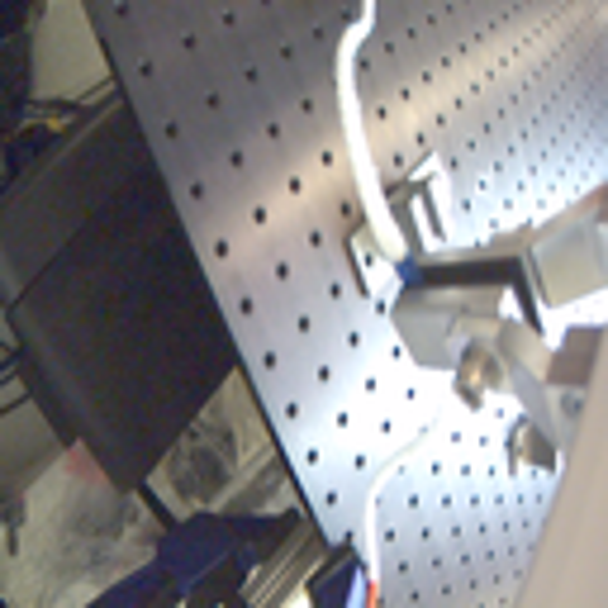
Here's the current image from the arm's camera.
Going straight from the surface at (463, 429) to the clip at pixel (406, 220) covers 5.3 in.
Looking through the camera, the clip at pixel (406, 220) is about 10.8 in away.
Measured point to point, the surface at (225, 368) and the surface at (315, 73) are 8.7 in apart.
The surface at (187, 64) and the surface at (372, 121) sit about 4.6 in from each other.
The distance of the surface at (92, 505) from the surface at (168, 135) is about 21.1 in.
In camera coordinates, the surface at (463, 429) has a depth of 13.5 in.
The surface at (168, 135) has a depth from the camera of 9.0 in.
